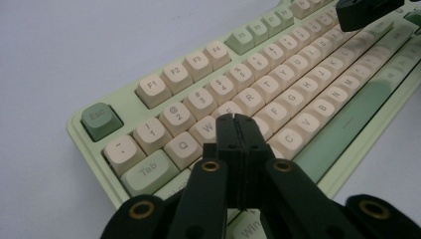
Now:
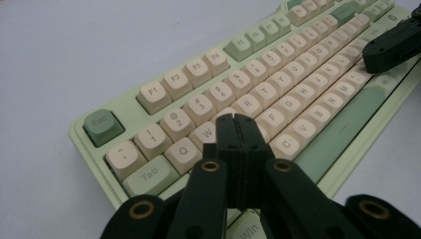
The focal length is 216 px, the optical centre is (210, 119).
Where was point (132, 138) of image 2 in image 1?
[131, 133]
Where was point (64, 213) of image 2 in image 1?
[61, 209]
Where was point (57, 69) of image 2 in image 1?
[55, 63]
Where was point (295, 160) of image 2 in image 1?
[297, 157]
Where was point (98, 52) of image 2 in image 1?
[97, 46]
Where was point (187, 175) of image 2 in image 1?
[187, 171]
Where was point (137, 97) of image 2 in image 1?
[136, 90]
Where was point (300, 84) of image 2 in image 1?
[303, 77]
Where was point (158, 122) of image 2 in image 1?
[157, 117]
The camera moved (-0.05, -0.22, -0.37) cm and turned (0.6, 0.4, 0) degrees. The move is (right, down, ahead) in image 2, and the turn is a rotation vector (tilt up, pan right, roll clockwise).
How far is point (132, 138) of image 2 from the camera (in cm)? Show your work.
Same point in image 1: (131, 133)
Lens distortion: small
Without the rotation = (131, 133) rotated by (-0.6, -0.4, 0) degrees = (129, 135)
Shift in x = 129 − 132 = -3 px, too small to triangulate
Depth ≈ 13.6 cm
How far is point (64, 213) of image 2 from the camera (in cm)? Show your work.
Same point in image 1: (61, 209)
Lens distortion: small
Without the rotation = (61, 209) rotated by (-0.6, -0.4, 0) degrees = (58, 212)
Shift in x = 58 − 64 = -6 px, too small to triangulate
Depth ≈ 13.4 cm
